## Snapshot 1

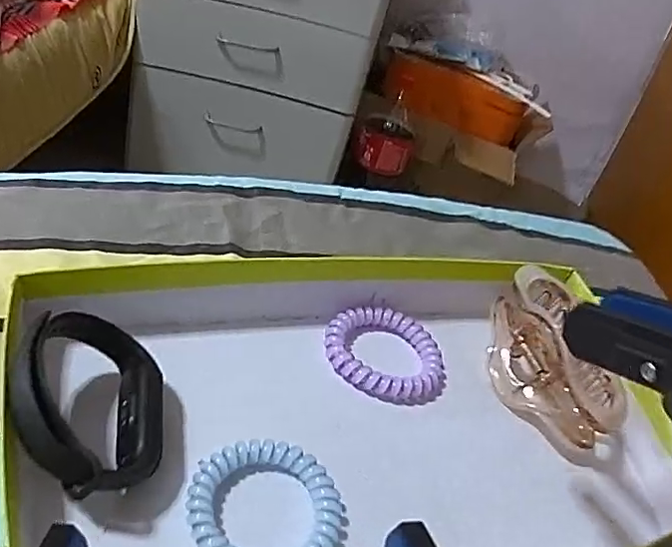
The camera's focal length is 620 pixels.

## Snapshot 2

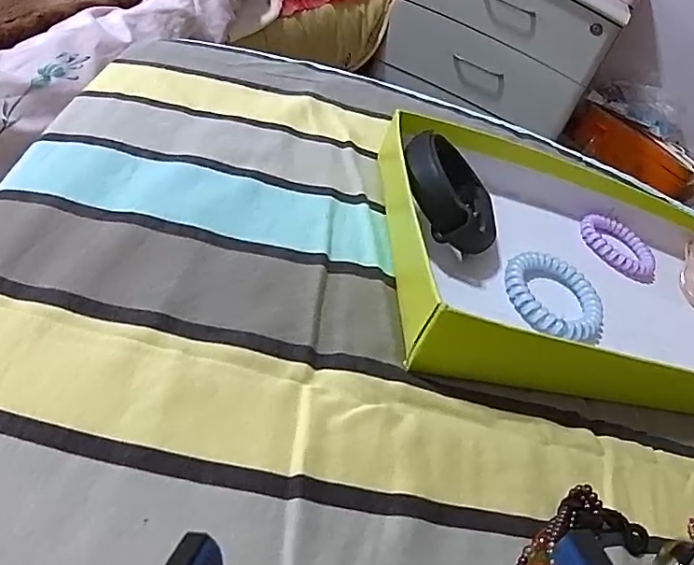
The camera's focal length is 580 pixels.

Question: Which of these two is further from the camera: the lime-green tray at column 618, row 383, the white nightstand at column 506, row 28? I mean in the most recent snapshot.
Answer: The white nightstand

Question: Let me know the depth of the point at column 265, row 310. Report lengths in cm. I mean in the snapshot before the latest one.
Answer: 26.2cm

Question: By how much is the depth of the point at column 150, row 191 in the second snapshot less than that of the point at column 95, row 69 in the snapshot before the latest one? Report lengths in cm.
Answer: 62.3cm

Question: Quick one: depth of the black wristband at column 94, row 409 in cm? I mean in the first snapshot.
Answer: 20.8cm

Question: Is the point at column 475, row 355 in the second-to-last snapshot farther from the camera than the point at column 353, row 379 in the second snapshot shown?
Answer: Yes

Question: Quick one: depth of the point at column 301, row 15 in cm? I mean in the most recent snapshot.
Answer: 85.9cm

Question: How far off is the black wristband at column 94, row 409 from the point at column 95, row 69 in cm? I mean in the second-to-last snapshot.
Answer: 80.6cm

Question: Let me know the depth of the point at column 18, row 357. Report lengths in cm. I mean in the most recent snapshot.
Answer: 16.7cm

